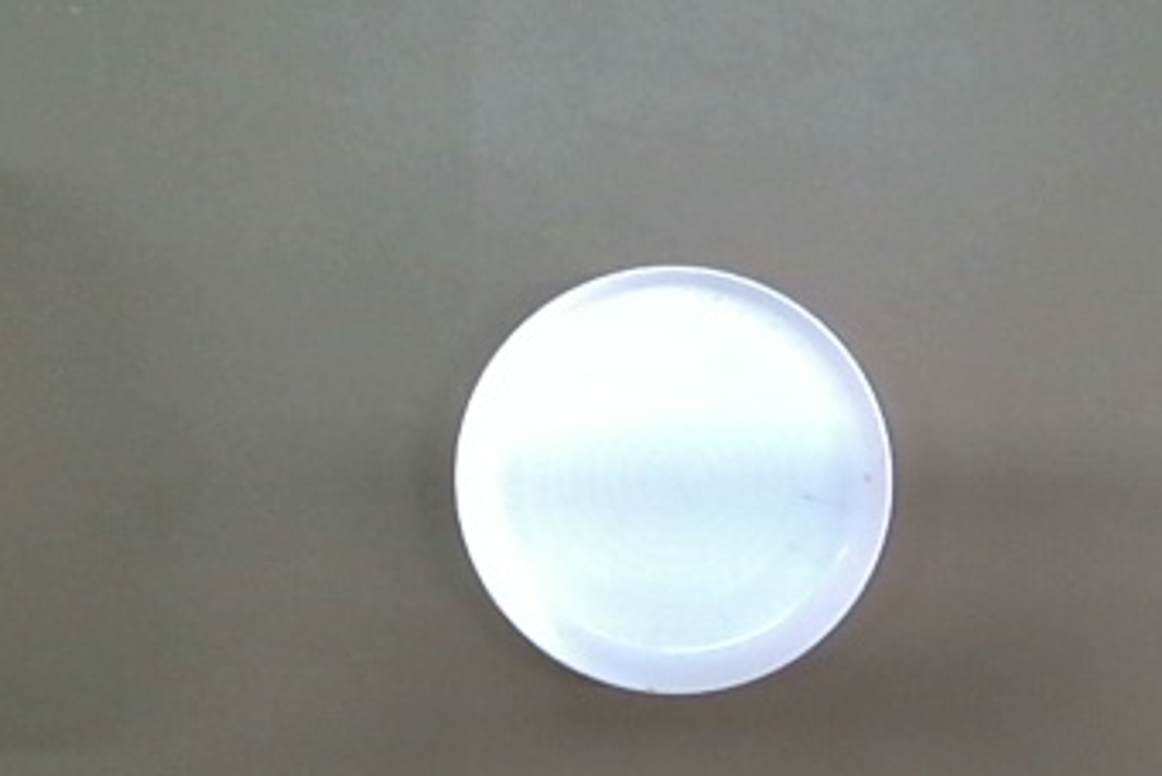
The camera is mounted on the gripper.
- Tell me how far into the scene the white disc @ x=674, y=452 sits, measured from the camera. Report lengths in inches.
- Around 22.6 inches.
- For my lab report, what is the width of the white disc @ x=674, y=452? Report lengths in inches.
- 7.3 inches
